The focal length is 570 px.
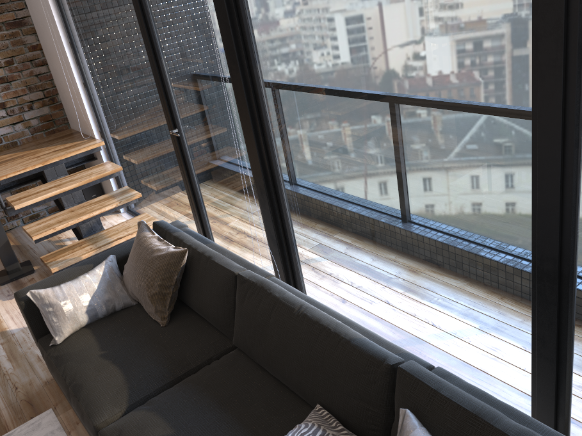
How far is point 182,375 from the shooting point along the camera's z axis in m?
2.54

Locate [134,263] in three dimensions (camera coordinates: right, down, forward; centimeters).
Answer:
(-82, 24, 298)

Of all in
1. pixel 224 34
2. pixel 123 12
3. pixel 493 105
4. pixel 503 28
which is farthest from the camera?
pixel 123 12

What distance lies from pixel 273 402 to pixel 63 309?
4.23 feet

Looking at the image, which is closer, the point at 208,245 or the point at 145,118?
the point at 208,245

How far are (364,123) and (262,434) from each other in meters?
1.25

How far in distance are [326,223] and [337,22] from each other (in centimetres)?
99

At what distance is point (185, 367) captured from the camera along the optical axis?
257 centimetres

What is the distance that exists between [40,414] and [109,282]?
2.51 feet

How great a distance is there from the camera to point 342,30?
2154 millimetres

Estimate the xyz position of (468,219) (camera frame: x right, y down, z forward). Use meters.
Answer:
(0.64, 0.00, 2.02)

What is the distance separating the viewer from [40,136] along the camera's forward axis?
5437 mm

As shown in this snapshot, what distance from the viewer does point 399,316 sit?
2.60 metres

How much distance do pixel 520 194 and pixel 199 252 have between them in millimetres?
1590

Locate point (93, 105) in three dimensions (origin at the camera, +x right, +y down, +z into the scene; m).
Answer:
(-1.70, -0.97, 4.92)

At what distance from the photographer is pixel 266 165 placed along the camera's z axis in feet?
9.66

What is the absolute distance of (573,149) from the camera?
158 centimetres

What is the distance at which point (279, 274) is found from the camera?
130 inches

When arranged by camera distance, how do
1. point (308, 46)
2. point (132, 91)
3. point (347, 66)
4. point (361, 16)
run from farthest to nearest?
point (132, 91)
point (308, 46)
point (347, 66)
point (361, 16)

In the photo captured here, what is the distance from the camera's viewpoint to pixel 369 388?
6.20 ft

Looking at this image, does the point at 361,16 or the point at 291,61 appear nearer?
the point at 361,16

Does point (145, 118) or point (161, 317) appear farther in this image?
point (145, 118)

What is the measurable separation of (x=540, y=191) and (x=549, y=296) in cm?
37
